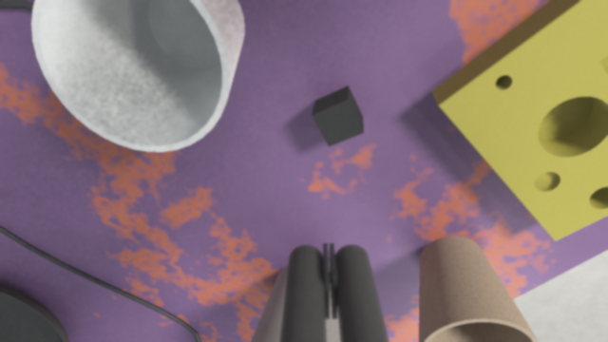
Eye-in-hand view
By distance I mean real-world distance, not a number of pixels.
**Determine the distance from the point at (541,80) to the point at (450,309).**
approximately 134 millimeters

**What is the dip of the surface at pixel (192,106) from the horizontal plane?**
approximately 81 deg

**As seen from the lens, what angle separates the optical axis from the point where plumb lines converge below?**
approximately 33 deg

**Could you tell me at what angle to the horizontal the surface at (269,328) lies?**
approximately 82 deg

